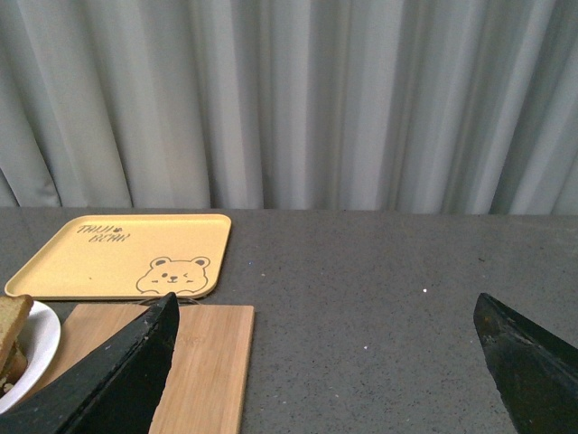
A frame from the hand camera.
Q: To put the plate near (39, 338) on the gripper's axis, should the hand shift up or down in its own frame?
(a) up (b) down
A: (b) down
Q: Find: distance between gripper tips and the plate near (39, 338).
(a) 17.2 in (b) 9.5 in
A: (a) 17.2 in
